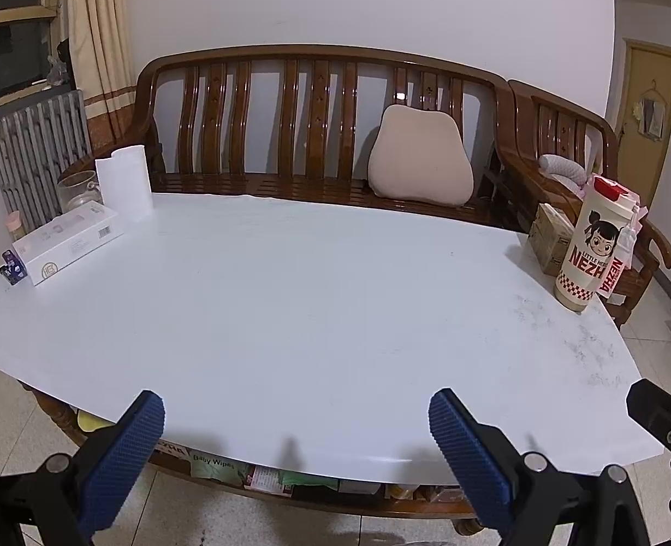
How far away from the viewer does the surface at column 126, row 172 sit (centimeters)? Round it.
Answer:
48
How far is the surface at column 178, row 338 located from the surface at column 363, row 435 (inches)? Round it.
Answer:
8
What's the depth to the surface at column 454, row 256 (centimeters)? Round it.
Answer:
50
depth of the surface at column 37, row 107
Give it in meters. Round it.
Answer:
0.72
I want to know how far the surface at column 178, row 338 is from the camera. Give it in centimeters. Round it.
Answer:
32
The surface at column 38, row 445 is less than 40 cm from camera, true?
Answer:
No.
